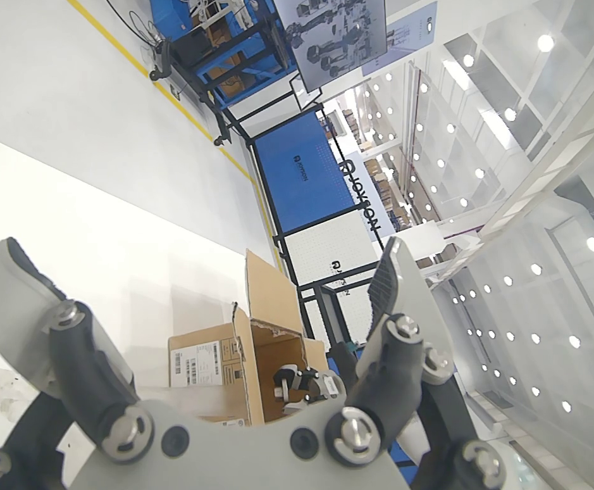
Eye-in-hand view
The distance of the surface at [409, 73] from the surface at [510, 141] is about 1.84 m.
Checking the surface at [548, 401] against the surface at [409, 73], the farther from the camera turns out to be the surface at [548, 401].
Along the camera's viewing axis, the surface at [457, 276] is 7.24 m out.
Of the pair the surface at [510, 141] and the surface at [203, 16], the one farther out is the surface at [510, 141].
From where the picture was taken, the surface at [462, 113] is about 5.14 m away.
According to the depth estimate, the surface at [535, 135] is 4.55 m from the camera.
